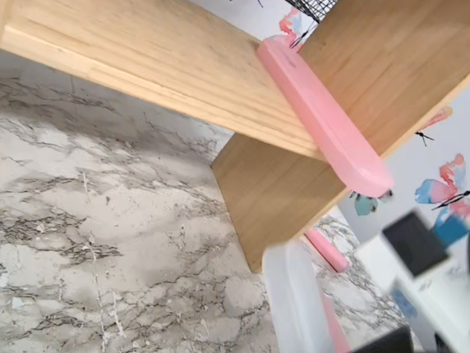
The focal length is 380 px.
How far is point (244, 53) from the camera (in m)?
0.419
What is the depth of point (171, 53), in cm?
30.7
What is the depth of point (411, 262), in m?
0.205
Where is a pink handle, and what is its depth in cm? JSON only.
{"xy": [360, 168], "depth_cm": 33.5}
